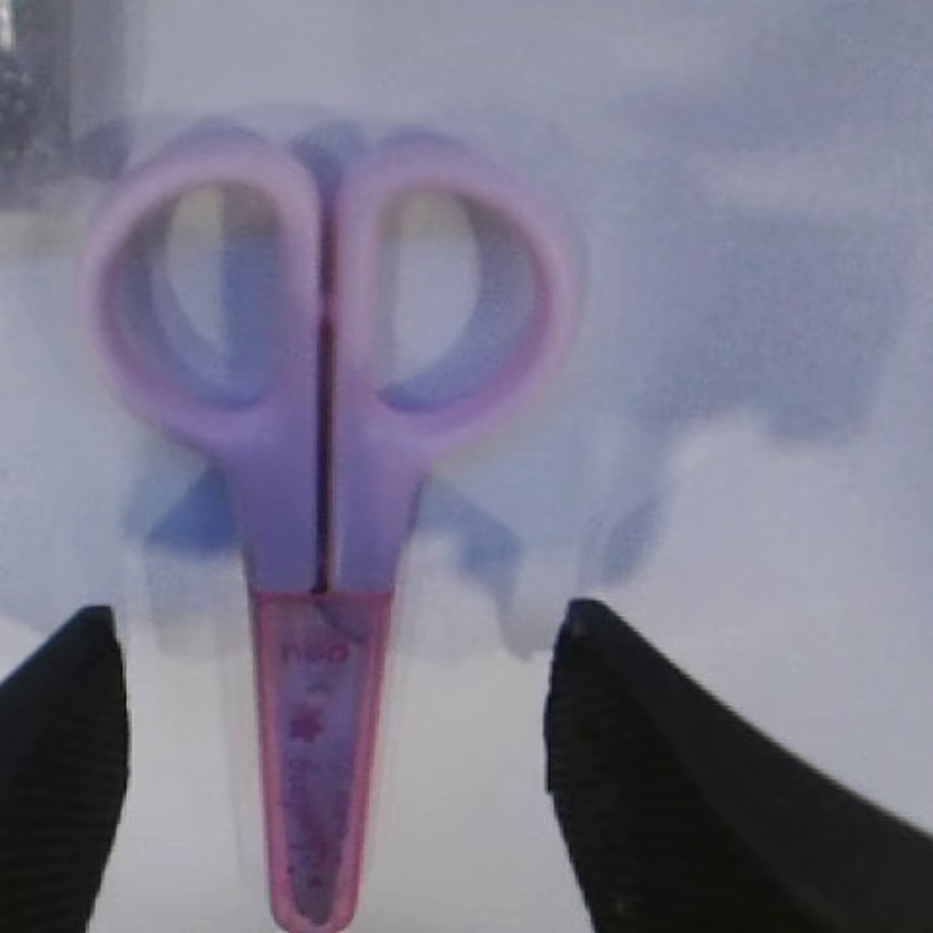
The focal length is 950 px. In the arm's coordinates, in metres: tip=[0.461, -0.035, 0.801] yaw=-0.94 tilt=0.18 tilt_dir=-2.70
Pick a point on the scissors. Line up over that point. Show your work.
Scissors: pixel (329, 504)
Spot straight below the gripper: (333, 621)
Gap right in the picture ~ -0.001 m
Gap up in the picture ~ 0.018 m
Picture right, in the arm's axes = (cos(yaw), sin(yaw)) = (cos(-0.94), sin(-0.94)) = (0.590, -0.808)
Picture up, in the arm's axes = (-sin(yaw), cos(yaw)) = (0.808, 0.590)
Move = gap right * picture right + gap up * picture up = -0.001 * (0.590, -0.808) + 0.018 * (0.808, 0.590) = (0.014, 0.011) m
New position = tip + move = (0.461, -0.035) + (0.014, 0.011) = (0.475, -0.024) m
Length of the move = sqrt(0.014**2 + 0.011**2) = 0.018 m
Lined up before moving (within 0.02 m)? 0.018 < 0.02, so yes
